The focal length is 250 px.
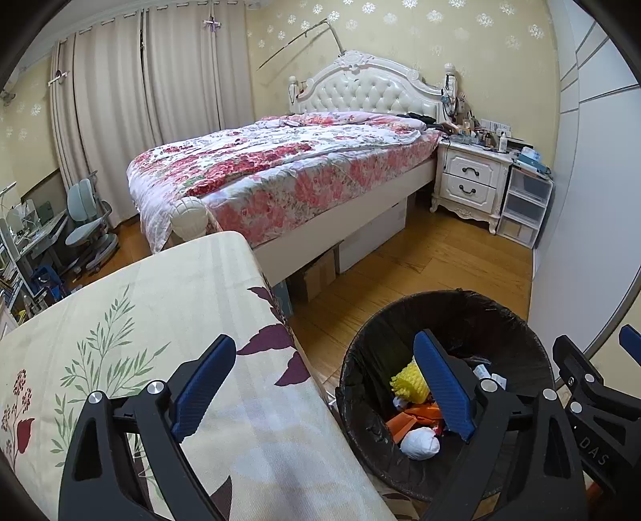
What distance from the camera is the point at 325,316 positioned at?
3.309ft

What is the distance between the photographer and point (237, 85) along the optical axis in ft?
7.47

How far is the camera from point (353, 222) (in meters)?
1.02

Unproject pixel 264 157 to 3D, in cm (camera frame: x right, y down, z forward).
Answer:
(-18.1, -35.2, 70.1)

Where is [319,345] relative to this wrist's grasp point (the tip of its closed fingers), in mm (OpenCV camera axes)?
(-10, 252, 772)

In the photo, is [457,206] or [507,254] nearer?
[507,254]

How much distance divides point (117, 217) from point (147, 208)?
2.28 m

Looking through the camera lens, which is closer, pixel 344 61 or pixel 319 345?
pixel 319 345

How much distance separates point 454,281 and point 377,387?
1029 millimetres

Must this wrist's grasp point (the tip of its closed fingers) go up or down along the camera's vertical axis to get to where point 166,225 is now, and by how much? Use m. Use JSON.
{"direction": "up", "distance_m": 0.142}

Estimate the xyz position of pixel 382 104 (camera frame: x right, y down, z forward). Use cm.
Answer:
(53.1, -143.7, 174.9)

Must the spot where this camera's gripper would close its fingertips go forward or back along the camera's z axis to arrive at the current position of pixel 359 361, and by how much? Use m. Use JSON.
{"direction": "forward", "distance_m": 0.120}

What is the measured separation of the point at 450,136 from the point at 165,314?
6.023 ft

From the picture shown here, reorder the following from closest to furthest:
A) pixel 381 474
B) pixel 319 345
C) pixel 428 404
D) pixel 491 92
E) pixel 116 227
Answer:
pixel 381 474, pixel 428 404, pixel 319 345, pixel 491 92, pixel 116 227

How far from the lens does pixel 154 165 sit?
1118 millimetres

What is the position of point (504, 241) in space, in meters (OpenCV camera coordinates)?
(1.251, -0.189, 1.336)

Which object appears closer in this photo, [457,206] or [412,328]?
[412,328]

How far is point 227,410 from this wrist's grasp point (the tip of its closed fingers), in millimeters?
94

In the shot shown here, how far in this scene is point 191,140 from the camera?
166.3cm

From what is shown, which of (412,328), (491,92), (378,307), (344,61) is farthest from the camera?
(344,61)

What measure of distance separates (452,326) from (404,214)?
4.069 ft

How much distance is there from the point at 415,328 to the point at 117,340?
369mm

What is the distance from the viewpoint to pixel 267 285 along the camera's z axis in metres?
0.28

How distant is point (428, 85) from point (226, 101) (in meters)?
2.25

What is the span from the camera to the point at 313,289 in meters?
1.05

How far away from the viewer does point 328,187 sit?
0.81m

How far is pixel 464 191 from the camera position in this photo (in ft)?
4.59
